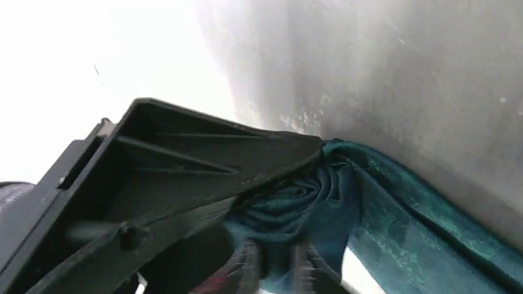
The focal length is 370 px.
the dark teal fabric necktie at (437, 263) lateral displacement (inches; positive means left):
-2.1
